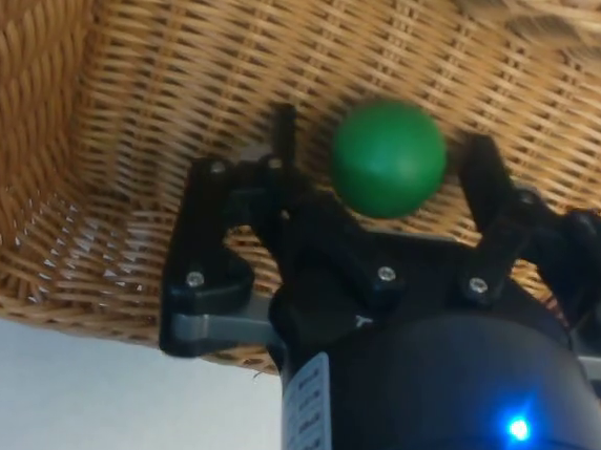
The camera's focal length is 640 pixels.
Input: I want to know how far point x=142, y=21 is from the camera. Use metres. Leave out the unit.
Output: 0.224
Input: Distance of the basket near x=175, y=59 from the lens in metres? Leave out the unit.
Output: 0.233
Input: Find the distance between the ball near x=390, y=158 and the camera. Use metres. Leave out the unit.
Output: 0.225
Input: Which of these two is further from the camera: point x=542, y=30, point x=137, y=411?
Output: point x=137, y=411
Input: What distance is point x=82, y=233 from the camera at in metres? Leave out the unit.
Output: 0.262
Input: Which object has the greater depth, point x=584, y=124 or point x=232, y=442?
Output: point x=232, y=442
Input: Quick one: depth of point x=206, y=399 in metres? Leave out the unit.
Output: 0.399
